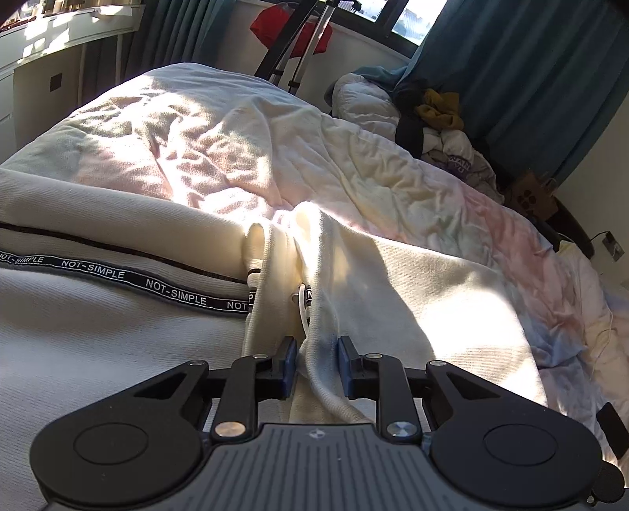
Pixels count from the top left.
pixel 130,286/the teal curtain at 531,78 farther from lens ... The teal curtain at 531,78.
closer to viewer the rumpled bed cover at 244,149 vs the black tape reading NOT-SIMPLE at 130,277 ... The black tape reading NOT-SIMPLE.
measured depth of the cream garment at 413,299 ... 24.7 centimetres.
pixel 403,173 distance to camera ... 49.3 centimetres.
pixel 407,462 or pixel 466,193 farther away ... Pixel 466,193.
